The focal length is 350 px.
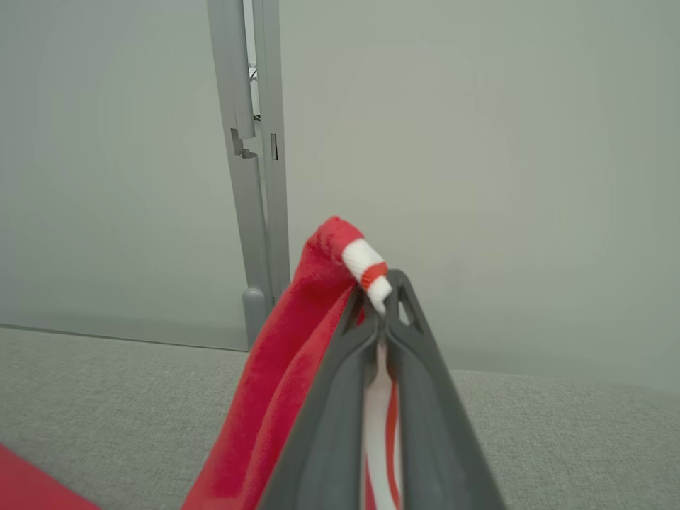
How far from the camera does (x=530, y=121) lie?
419mm

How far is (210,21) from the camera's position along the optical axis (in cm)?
41.5

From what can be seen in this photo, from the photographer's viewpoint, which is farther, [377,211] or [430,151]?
[377,211]

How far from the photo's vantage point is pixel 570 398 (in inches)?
12.09

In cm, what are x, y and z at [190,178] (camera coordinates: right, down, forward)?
(-21.6, -11.2, 52.4)

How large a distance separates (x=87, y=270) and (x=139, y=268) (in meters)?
0.103

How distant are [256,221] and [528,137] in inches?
15.77

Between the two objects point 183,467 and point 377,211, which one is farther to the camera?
point 377,211

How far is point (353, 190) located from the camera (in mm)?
500

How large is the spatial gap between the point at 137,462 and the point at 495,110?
492 millimetres

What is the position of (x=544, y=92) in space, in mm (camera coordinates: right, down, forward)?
(248, -198, 400)

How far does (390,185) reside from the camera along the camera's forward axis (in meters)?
0.487

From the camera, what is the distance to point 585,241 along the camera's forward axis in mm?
490

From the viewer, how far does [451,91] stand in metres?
0.415

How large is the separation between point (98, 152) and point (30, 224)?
21.3 centimetres

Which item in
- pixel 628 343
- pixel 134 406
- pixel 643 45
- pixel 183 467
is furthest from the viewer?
pixel 628 343

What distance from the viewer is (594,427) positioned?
27.6 cm

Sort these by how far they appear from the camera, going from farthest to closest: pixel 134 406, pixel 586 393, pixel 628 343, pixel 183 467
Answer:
pixel 628 343 > pixel 586 393 > pixel 134 406 > pixel 183 467

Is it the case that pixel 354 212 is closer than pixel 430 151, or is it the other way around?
pixel 430 151

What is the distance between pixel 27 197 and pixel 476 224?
70.4 cm

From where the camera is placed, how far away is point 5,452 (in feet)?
0.751

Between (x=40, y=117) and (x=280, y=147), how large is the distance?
13.56 inches

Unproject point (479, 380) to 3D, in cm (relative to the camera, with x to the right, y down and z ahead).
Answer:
(13.6, 12.3, 33.2)
